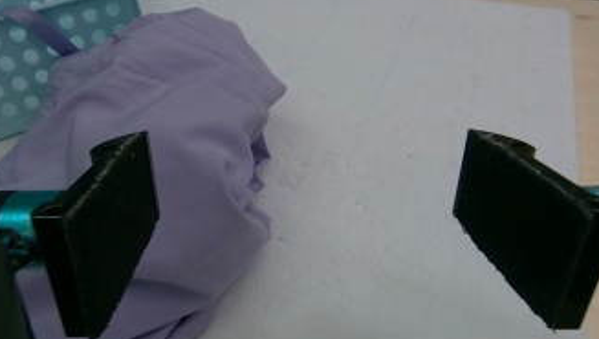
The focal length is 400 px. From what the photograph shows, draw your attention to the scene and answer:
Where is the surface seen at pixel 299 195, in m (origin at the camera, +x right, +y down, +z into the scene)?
(0.000, 0.015, 0.227)

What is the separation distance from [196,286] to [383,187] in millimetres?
118

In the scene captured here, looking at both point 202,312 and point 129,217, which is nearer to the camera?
point 129,217

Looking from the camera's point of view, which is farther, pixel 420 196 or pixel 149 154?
pixel 420 196

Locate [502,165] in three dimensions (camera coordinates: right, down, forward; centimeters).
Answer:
(4.5, -0.1, 9.2)

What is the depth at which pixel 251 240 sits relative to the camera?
17.3cm

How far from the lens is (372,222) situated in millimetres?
212

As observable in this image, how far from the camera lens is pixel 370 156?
9.72 inches

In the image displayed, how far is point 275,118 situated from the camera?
27.7 centimetres

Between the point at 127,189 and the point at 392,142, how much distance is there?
193 millimetres

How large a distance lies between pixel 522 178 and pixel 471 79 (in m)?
0.237

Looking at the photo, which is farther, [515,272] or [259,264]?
[259,264]

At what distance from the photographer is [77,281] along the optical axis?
7.0 centimetres

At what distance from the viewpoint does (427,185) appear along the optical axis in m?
0.229

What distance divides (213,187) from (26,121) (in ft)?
0.670

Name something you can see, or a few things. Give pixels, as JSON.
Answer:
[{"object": "cloth", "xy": [180, 112]}]

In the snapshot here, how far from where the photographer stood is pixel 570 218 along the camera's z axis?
74 mm

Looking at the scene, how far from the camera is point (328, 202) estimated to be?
22.3 cm
